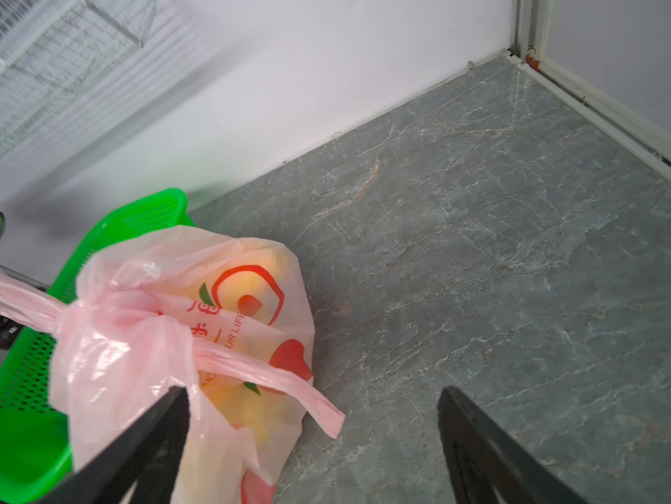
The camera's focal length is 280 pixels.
does the spot at pixel column 44, row 425 sit closer to the lens than the spot at pixel column 486, row 277 does
Yes or no?
Answer:
No.
does the spot at pixel column 449, row 82 sit closer to the lens than the spot at pixel column 288, row 443 does
Yes or no?
Answer:
No.
does the spot at pixel column 349, row 392 sit closer to the lens than the spot at pixel column 335, row 300 does
Yes or no?
Answer:
Yes.
Range to the spot at pixel column 34, row 64 in centimeters?
Answer:
24.3 cm.
Next, the distance between the spot at pixel column 44, row 425 and the spot at pixel column 449, row 82. Use centimeters.
Answer:
77.5 cm.
